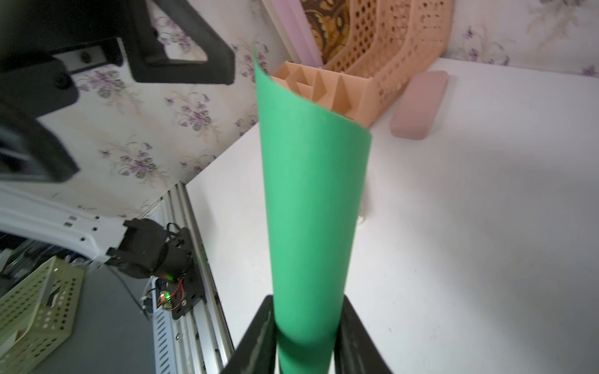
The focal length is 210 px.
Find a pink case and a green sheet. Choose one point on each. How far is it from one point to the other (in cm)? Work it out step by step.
Pink case: pixel (412, 120), depth ≈ 40.8 cm
Green sheet: pixel (314, 144), depth ≈ 4.9 cm
Gap in the image plane ≈ 24.0 cm
Depth gap = 40.8 − 4.9 = 35.9 cm
Distance = √(gap in the image plane² + depth gap²) = √(24.0² + 35.9²) = 43.2 cm
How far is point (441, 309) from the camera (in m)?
0.260
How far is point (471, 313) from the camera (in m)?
0.248
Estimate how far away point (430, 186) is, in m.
0.348
